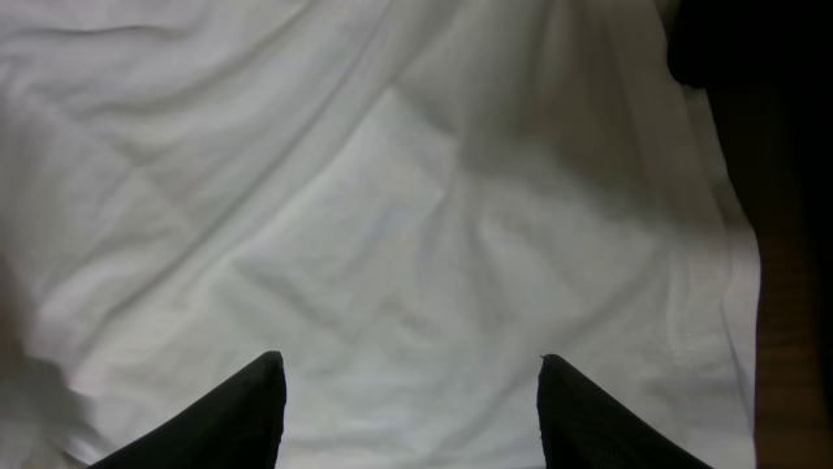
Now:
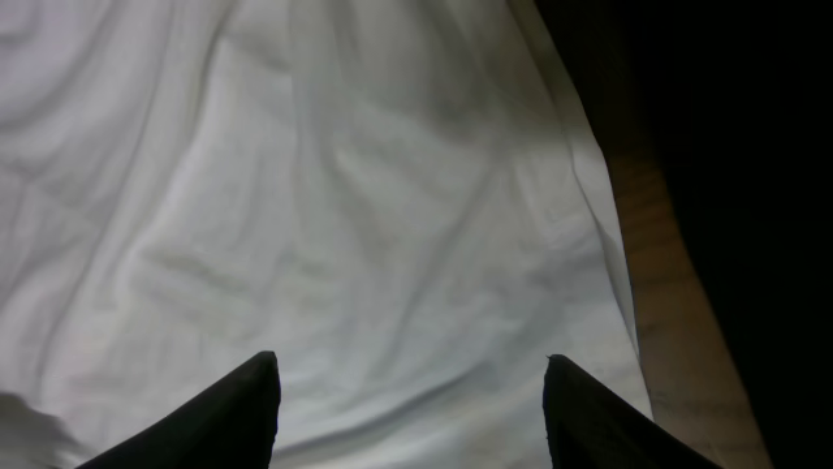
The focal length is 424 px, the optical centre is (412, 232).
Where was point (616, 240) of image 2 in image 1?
[749, 372]
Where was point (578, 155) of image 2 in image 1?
[728, 282]
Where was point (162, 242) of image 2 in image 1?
[258, 258]
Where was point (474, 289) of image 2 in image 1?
hidden
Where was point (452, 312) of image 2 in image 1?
hidden
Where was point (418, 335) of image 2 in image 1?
[512, 414]
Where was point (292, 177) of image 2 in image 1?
[420, 230]
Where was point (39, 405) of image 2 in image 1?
[73, 385]
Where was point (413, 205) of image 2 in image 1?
[542, 287]
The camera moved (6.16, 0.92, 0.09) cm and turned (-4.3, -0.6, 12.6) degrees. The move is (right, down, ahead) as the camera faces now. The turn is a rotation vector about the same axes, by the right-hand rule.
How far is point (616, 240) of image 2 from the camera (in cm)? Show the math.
Same point in image 1: (749, 372)
Lens distortion: small
With the camera's turn undone = (749, 372) rotated by (4.3, 0.6, -12.6) degrees = (770, 263)
Parallax in x = 770 − 616 = 154 px
Pixels from centre = 770 − 412 = 358 px
Depth = (focal length × move right − pixels from centre × move ahead) ÷ parallax = (424 × 6.16 − 358 × 0.09) ÷ 154 = (2611.84 − 32.22) ÷ 154 = 2579.62 ÷ 154 = 16.8 cm
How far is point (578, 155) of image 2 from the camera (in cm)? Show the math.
Same point in image 1: (728, 282)
Lens distortion: small
With the camera's turn undone = (728, 282) rotated by (4.3, 0.6, -12.6) degrees = (735, 179)
Parallax in x = 735 − 578 = 157 px
Pixels from centre = 735 − 412 = 323 px
Depth = (focal length × move right − pixels from centre × move ahead) ÷ parallax = (424 × 6.16 − 323 × 0.09) ÷ 157 = (2611.84 − 29.07) ÷ 157 = 2582.77 ÷ 157 = 16.5 cm
